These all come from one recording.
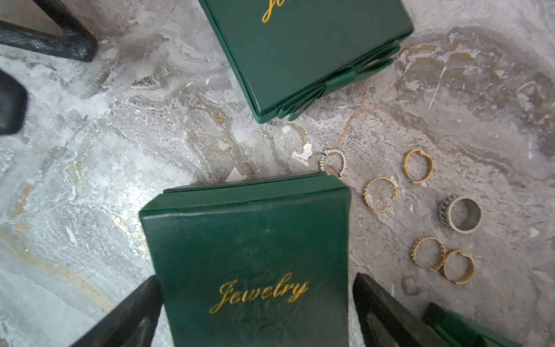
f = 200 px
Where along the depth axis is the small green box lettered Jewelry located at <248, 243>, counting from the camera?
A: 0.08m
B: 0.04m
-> A
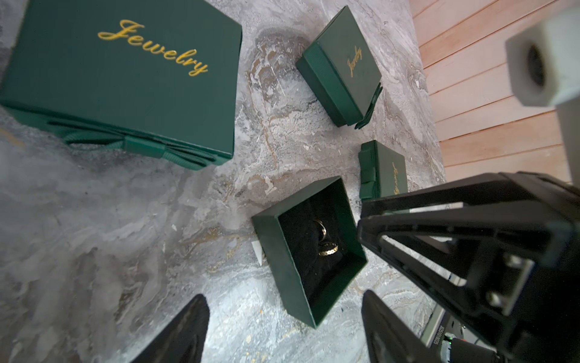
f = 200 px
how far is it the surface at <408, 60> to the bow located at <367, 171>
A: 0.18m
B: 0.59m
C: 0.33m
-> C
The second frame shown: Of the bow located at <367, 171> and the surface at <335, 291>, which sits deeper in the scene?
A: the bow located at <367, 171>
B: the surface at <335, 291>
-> A
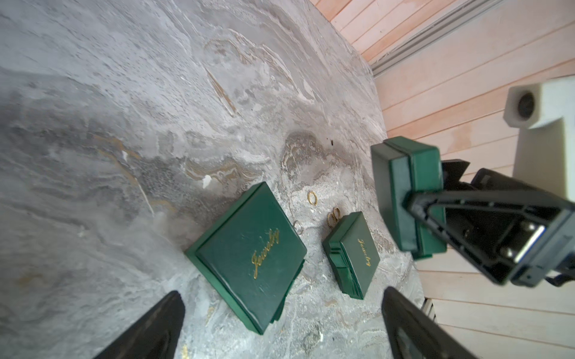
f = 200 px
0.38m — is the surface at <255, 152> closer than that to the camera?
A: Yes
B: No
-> A
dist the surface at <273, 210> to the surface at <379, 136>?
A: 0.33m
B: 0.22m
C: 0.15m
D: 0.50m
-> D
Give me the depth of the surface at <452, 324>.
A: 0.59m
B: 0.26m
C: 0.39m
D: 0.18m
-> A
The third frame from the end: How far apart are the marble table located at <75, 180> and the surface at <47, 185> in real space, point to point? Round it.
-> 0.02m
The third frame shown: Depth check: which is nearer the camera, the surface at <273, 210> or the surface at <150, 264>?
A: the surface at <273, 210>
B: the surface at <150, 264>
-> B
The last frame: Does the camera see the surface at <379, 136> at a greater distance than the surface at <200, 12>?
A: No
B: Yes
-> B
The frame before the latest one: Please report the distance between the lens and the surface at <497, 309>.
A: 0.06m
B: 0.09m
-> B
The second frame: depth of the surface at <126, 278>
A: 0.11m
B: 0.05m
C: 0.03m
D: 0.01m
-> A
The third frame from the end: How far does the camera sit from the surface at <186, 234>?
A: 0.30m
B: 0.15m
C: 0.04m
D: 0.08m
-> D
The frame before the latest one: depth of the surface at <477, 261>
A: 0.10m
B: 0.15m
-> A
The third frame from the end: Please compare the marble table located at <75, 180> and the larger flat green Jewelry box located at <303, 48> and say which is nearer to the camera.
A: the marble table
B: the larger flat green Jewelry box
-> B
